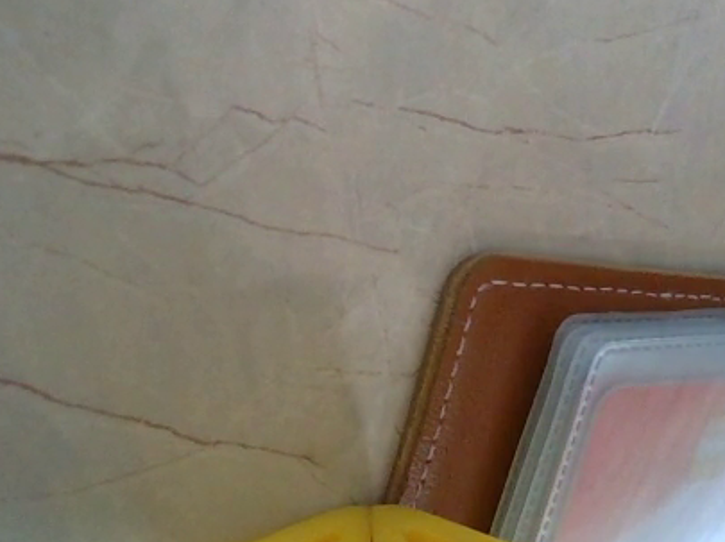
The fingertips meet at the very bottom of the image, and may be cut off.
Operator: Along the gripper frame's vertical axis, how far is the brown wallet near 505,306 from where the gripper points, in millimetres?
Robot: up 31
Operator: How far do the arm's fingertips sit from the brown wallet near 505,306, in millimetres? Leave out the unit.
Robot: 36
